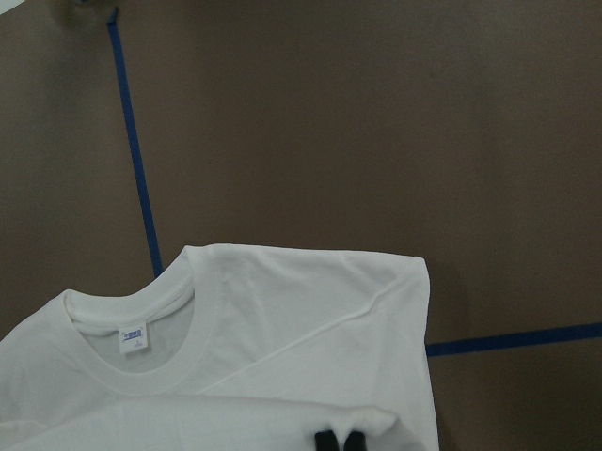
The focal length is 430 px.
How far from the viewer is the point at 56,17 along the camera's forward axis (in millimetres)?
431

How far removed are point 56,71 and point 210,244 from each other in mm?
241

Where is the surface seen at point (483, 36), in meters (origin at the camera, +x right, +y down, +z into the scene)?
(0.133, -0.138, 0.318)

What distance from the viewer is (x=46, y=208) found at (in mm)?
437

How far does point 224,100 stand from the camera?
380 millimetres

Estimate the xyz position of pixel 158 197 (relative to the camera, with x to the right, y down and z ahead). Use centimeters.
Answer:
(-13.2, -2.4, 40.0)

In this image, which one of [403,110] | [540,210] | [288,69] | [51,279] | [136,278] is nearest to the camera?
[540,210]

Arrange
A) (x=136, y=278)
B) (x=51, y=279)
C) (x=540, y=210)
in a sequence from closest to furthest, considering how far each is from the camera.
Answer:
1. (x=540, y=210)
2. (x=136, y=278)
3. (x=51, y=279)

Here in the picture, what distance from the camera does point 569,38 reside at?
302 millimetres

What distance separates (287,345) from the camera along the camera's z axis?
36.3 centimetres

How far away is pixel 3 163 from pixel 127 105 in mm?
162

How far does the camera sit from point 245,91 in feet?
1.225

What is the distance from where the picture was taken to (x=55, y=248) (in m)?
0.434

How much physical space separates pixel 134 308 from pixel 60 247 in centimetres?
10.5

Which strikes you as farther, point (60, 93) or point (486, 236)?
point (60, 93)

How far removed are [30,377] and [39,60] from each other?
1.060 ft

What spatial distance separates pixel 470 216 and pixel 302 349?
6.67 inches

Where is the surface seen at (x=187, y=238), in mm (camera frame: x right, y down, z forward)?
(-103, 13, 392)

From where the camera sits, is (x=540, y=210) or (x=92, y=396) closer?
(x=540, y=210)

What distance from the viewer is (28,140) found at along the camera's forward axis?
0.443 meters

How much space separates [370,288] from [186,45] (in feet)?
0.878

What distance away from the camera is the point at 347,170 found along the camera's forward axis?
0.348 meters

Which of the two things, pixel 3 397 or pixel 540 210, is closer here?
pixel 540 210
